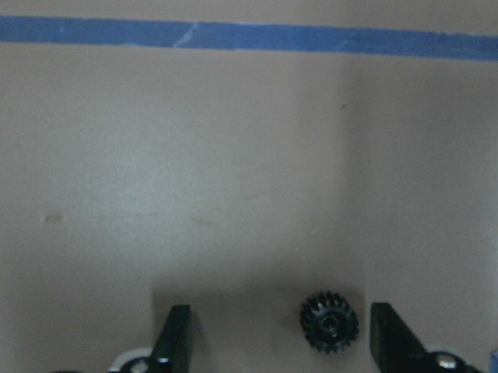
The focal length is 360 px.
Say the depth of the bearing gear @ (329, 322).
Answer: 14.6 cm, roughly.
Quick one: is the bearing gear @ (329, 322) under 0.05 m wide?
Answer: Yep.
